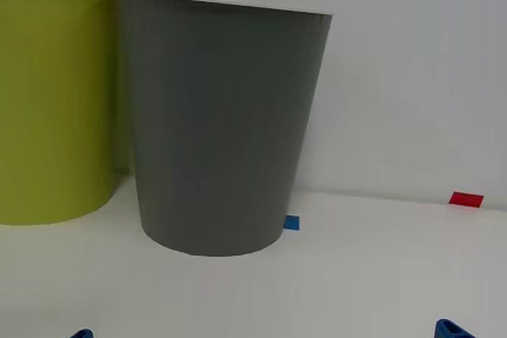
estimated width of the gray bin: 6 inches
